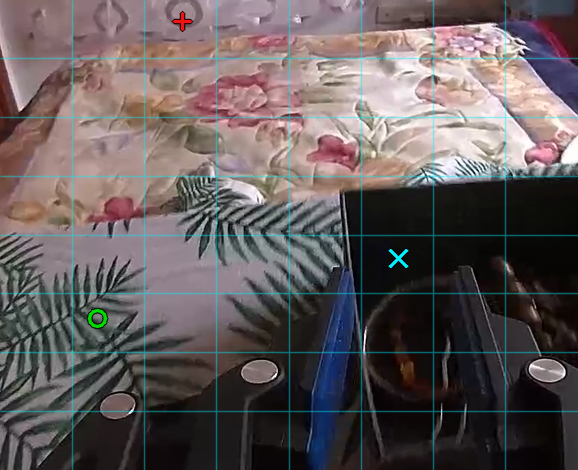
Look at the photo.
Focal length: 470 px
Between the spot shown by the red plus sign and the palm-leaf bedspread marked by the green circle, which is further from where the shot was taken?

My answer is the spot shown by the red plus sign.

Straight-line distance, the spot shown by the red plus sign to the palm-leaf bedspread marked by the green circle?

roughly 1859 millimeters

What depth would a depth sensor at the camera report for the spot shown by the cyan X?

Looks like 228 millimeters.

